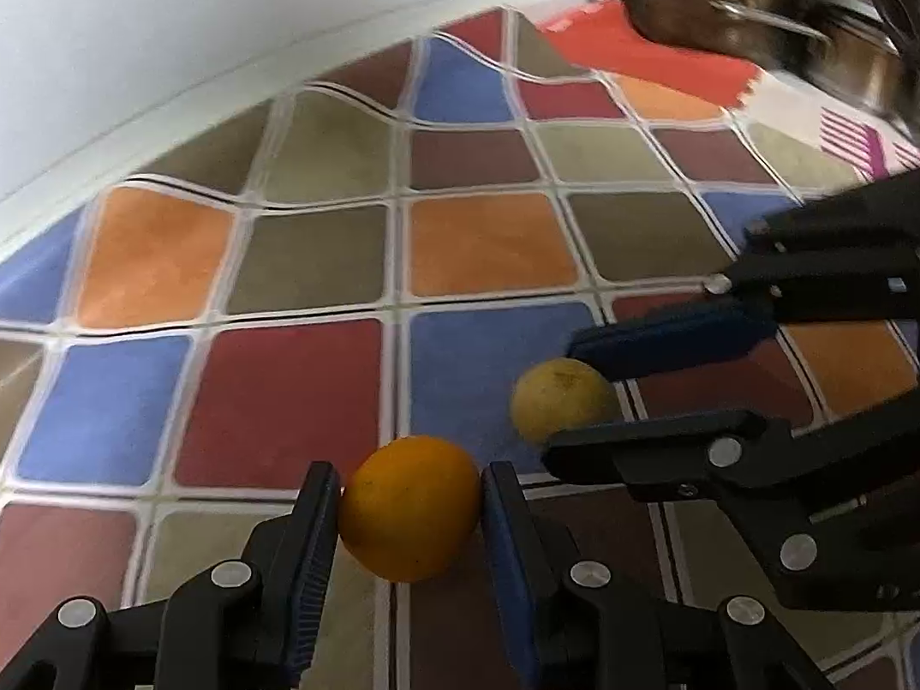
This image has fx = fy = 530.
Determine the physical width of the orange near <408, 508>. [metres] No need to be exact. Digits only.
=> 0.03
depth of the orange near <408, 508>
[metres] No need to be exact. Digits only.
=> 0.11
